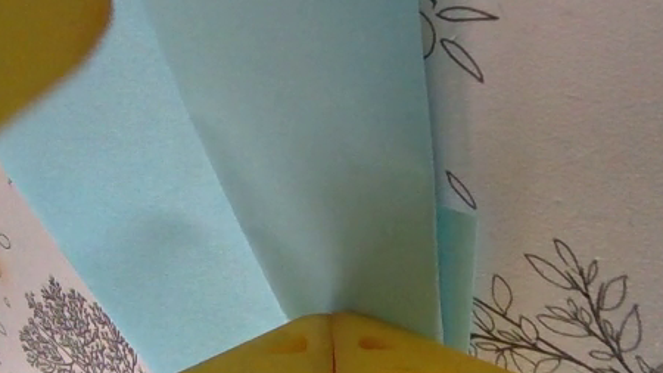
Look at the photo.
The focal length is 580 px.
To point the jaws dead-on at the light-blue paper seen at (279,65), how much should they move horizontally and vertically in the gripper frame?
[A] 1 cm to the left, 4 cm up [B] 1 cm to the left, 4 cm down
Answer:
[A] 1 cm to the left, 4 cm up
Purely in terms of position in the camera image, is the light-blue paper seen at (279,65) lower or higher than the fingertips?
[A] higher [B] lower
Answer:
[A] higher
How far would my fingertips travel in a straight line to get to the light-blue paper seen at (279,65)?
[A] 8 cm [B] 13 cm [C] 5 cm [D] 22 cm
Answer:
[C] 5 cm
